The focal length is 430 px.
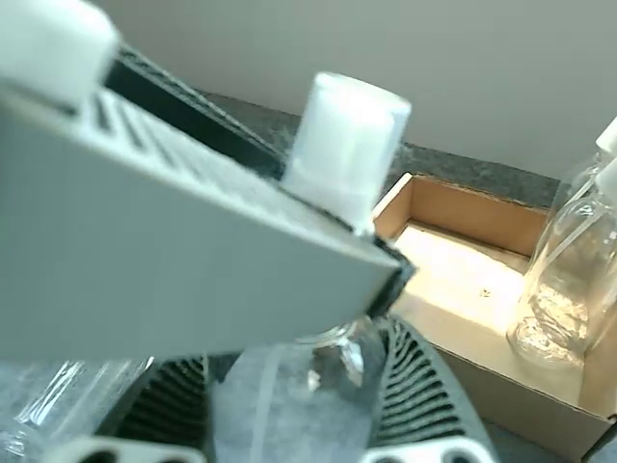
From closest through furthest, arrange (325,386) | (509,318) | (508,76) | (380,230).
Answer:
(325,386), (509,318), (380,230), (508,76)

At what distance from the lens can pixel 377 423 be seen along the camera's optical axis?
8.5 centimetres

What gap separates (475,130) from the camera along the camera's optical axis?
43.3cm

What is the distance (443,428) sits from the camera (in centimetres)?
7.9

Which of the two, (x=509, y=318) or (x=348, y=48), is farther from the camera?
(x=348, y=48)

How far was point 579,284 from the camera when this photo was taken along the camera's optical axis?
0.913 feet

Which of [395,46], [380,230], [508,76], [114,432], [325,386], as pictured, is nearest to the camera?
[114,432]

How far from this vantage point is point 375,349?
0.339 feet

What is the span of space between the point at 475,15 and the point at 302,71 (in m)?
0.194

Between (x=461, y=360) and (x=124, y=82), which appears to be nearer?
(x=124, y=82)

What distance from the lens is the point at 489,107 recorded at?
1.365 feet

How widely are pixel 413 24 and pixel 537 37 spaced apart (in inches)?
4.32

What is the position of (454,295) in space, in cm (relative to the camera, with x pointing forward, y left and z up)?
(28.9, -9.0, -4.2)

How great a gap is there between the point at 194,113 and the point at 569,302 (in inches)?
11.05

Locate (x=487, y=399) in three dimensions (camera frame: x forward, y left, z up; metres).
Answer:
(0.210, -0.081, -0.081)

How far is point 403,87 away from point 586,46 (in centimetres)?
16.1

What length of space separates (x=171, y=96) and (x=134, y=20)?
60.5cm

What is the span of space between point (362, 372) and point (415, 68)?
39.3 cm

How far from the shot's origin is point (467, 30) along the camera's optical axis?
15.41 inches

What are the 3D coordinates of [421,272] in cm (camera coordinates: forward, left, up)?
(30.6, -7.2, -2.8)

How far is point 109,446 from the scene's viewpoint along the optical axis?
0.070 metres

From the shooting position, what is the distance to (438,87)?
1.411 feet

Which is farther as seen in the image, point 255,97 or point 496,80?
point 255,97
